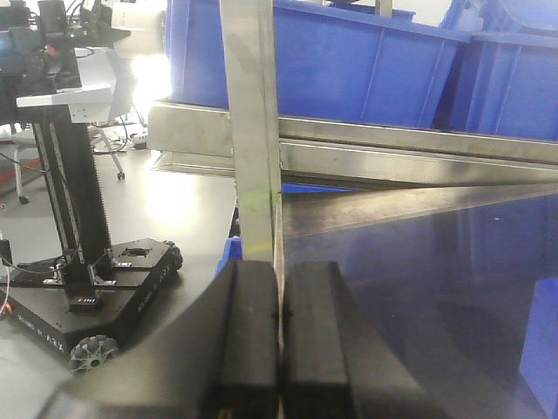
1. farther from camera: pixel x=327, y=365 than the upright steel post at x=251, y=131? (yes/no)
no
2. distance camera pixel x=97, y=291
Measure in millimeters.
1454
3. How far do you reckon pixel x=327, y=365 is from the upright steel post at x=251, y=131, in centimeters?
51.5
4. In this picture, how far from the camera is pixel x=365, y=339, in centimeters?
8.0
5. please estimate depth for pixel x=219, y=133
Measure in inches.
24.6
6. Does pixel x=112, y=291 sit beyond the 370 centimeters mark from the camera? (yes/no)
no
